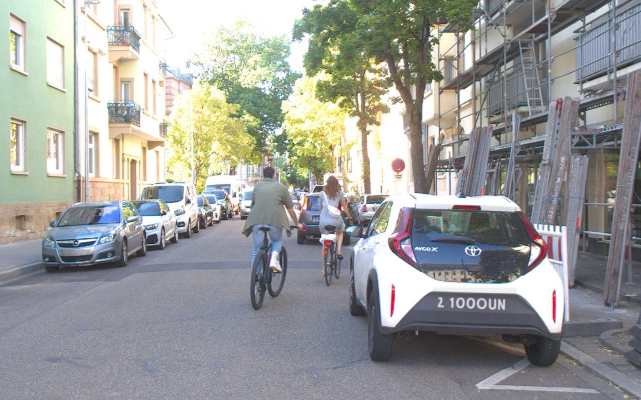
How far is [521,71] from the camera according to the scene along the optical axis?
18.6m

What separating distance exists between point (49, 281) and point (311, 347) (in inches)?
317

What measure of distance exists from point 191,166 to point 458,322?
60.1m

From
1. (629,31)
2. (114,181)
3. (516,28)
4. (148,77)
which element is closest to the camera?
(629,31)

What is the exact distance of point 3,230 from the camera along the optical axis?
20.0 metres

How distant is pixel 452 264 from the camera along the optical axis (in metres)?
6.26

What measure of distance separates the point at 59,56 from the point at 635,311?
2197 cm

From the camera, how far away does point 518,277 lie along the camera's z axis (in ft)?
20.5

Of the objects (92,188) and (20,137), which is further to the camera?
(92,188)

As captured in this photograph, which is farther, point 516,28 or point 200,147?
point 200,147

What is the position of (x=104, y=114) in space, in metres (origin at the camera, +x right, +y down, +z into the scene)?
(-9.59, -3.65, 31.25)

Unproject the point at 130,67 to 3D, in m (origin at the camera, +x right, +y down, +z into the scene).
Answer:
(-9.21, -6.10, 34.00)

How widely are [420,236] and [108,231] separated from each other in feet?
34.2

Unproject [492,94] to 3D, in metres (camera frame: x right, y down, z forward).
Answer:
(5.05, -2.98, 21.24)

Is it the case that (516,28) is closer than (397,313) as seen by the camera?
No

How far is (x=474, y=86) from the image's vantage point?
25966 mm

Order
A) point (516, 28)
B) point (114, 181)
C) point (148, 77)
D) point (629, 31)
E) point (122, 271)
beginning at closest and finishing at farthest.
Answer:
point (629, 31) → point (122, 271) → point (516, 28) → point (114, 181) → point (148, 77)

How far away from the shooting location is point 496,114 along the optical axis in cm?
2161

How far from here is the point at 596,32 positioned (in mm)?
14041

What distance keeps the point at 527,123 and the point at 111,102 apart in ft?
67.4

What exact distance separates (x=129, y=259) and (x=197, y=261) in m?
1.55

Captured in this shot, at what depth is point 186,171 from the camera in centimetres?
6780

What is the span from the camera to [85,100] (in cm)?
2815
